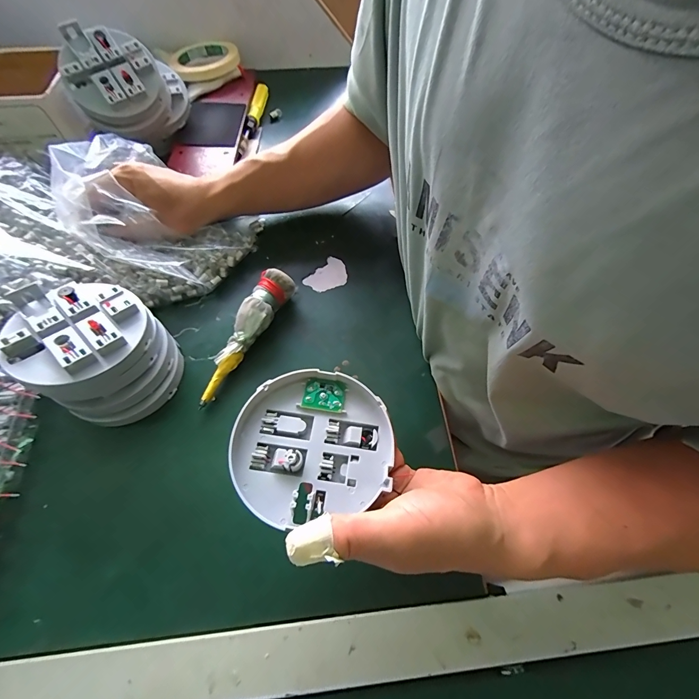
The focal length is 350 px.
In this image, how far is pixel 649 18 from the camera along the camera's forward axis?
11.2 centimetres

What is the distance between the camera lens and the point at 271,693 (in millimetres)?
235

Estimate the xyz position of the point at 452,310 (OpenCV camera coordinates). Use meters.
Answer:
(0.083, -0.031, 0.279)

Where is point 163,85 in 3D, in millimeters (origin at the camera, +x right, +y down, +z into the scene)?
(-231, -328, 437)

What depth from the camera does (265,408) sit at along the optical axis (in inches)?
9.87

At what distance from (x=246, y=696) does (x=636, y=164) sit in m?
0.366

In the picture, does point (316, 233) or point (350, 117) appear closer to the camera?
point (350, 117)

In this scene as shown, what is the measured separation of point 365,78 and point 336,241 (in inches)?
6.47

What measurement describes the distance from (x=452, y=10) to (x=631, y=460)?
0.982 ft

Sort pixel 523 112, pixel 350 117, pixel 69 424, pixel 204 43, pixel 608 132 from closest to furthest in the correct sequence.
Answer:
pixel 608 132 < pixel 523 112 < pixel 69 424 < pixel 350 117 < pixel 204 43

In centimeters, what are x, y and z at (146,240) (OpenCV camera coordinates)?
(-21.9, -11.7, 37.9)

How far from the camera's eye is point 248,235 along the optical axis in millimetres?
419

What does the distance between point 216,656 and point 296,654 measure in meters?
0.057

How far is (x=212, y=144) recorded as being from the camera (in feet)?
1.549

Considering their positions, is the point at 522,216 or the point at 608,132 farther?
the point at 522,216

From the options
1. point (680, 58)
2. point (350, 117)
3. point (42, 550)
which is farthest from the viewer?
point (350, 117)

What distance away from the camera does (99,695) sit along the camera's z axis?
23.6cm

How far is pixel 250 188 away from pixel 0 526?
1.219 ft

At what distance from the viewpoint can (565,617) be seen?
0.840 feet

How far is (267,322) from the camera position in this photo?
0.352 m

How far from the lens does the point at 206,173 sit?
0.450 metres

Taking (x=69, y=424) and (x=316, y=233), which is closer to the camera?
(x=69, y=424)

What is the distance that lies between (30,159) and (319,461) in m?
0.495
